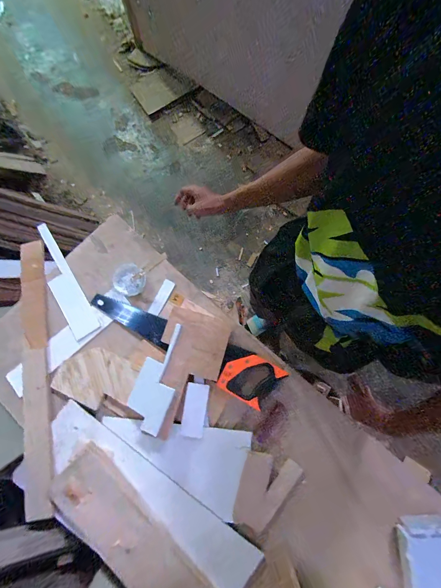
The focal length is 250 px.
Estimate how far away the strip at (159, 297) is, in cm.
67.1
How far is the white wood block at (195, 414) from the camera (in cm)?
61.2
